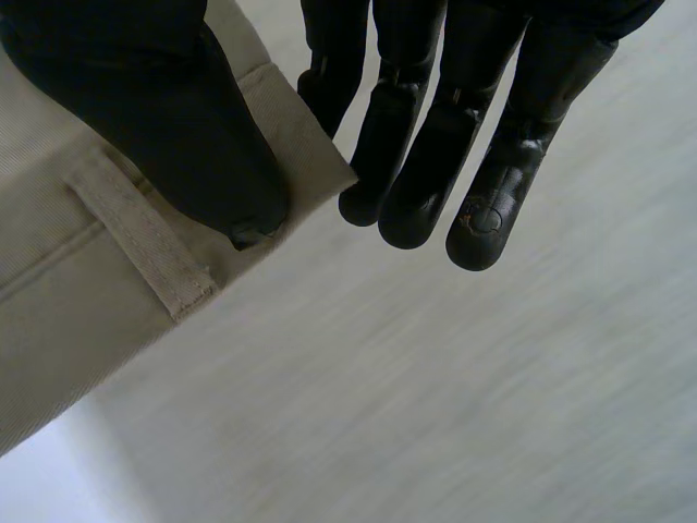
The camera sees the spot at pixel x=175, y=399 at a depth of 0.535 m.
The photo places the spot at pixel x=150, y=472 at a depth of 0.523 m.
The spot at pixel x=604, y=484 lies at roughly 0.522 m from the camera.
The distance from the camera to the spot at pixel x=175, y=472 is 0.523 m.
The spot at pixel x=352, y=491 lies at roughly 0.521 m from the camera.
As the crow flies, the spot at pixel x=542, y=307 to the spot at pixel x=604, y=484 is 0.225 m.
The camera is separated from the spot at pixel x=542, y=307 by 0.551 m.
